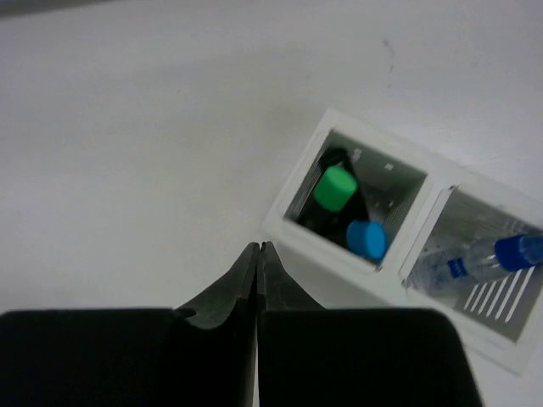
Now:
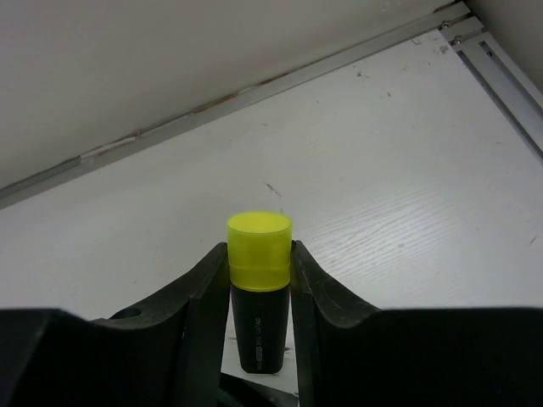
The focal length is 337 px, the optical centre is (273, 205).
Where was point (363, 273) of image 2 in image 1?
[452, 139]
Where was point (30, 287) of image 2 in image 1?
[136, 79]
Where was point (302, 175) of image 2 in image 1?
[420, 40]
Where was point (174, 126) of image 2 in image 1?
out of view
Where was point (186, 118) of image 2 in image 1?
out of view
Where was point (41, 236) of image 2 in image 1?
[150, 34]
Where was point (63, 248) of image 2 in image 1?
[171, 50]
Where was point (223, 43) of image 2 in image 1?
out of view
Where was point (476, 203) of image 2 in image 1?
out of view
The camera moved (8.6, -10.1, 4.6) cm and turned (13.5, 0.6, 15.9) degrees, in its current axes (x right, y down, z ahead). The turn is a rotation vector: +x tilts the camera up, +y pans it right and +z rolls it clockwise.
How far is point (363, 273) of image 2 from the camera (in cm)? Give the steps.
Match in image 1: (452, 139)
Lens distortion: small
With the camera's turn undone = (452, 139) rotated by (-13.5, -0.6, -15.9) degrees = (428, 174)
Parallax in y = 174 − 273 = -99 px
Pixels from centre = 174 − 205 = -31 px
Depth = (focal length × move down − pixels from centre × move ahead) / parallax = (337 × (-10.1) − (-31) × 4.6) / (-99) = (-3403.7 − (-142.6)) / (-99) = -3261.1 / (-99) = 32.9 cm
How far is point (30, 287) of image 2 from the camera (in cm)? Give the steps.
Match in image 1: (136, 79)
Lens distortion: small
With the camera's turn undone = (136, 79) rotated by (-13.5, -0.6, -15.9) degrees = (121, 203)
Parallax in x = 121 − 30 = 91 px
Pixels from centre = 121 − 273 = -152 px
Depth = (focal length × move right − pixels from centre × move ahead) / parallax = (337 × 8.6 − (-152) × 4.6) / 91 = (2898.2 − (-699.2)) / 91 = 3597.4 / 91 = 39.5 cm
